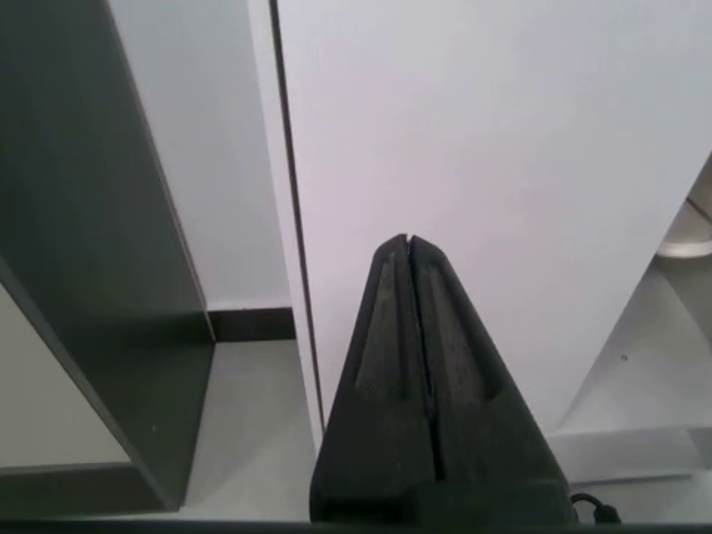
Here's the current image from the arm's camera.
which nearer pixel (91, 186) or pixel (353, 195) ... pixel (353, 195)
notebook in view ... no
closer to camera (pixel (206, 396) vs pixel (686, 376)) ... pixel (686, 376)
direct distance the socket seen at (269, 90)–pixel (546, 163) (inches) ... not found
